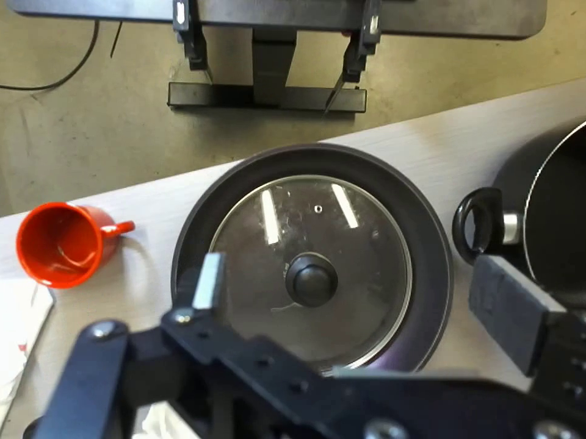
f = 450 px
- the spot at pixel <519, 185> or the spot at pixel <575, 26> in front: The spot at pixel <519, 185>.
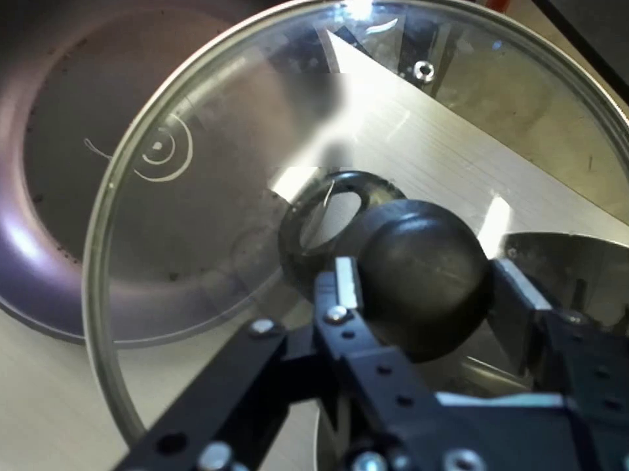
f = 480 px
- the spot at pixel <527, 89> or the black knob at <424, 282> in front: The black knob at <424, 282>.
